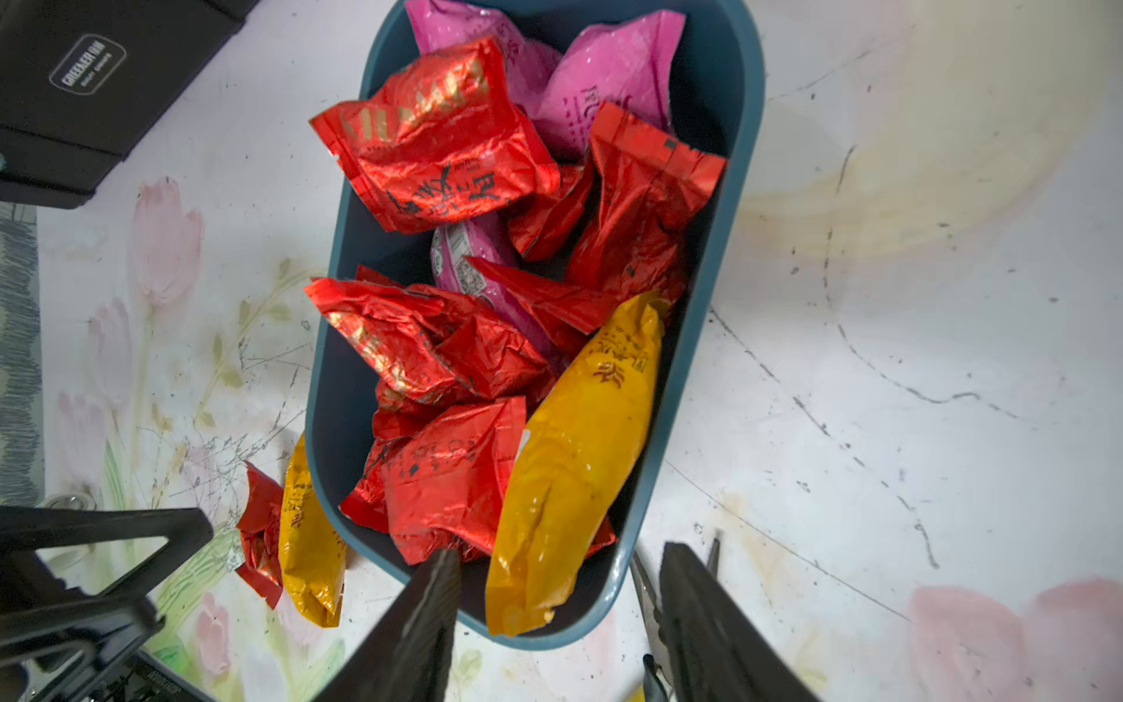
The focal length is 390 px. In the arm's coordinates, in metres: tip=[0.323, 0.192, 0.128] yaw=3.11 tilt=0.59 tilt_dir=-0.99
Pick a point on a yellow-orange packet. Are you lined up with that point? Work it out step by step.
Yellow-orange packet: at (571, 463)
Going straight down, the gripper lands at: (577, 541)
Offset right in the image ≈ -0.004 m
Offset up in the image ≈ 0.019 m
Image right, in the arm's axes = (cos(yaw), sin(yaw)) = (cos(3.11), sin(3.11)) = (-1.000, 0.032)
Image up, in the arm's axes = (-sin(yaw), cos(yaw)) = (-0.032, -1.000)
Move = offset right · image right + offset up · image up = -0.004 · (-1.000, 0.032) + 0.019 · (-0.032, -1.000) = (0.003, -0.019) m
New position = tip + move = (0.323, 0.192) + (0.003, -0.019) = (0.326, 0.173) m
Length of the move = √(0.003² + (-0.019)²) = 0.019 m
Lined up (within 0.02 m)? 0.019 < 0.02, so yes
